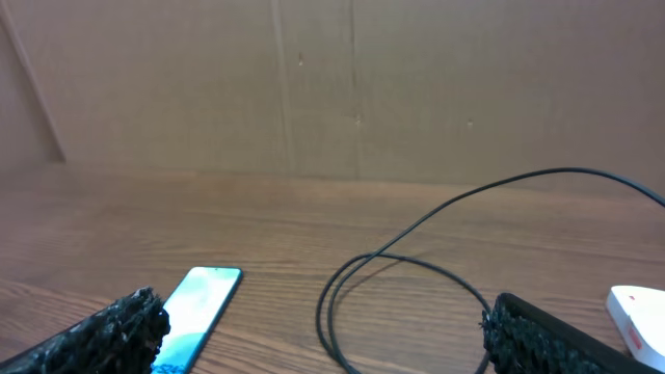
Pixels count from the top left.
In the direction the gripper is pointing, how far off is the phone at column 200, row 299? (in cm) 23.2 centimeters.
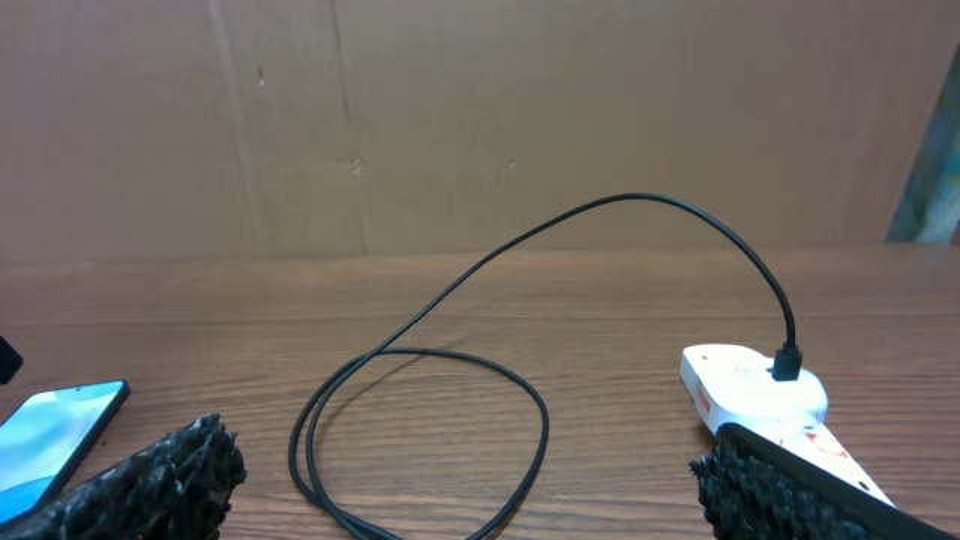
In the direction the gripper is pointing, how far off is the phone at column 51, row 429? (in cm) 20.2 centimeters.
